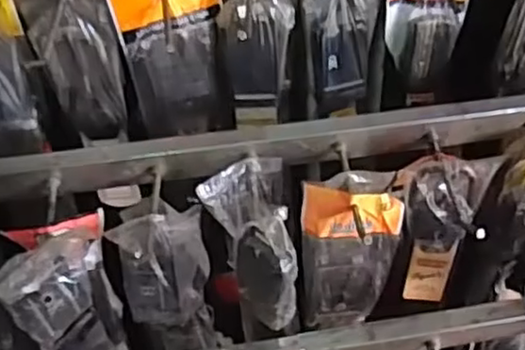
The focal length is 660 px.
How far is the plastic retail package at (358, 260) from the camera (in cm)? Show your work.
Edges: (352, 172), (352, 325)
Actual size ≈ 11.7 cm
Apparent size = 325 - 172 = 153 px
Distance = focal length × actual size / apparent size = 660 × 11.7 / 153 = 50.5 cm
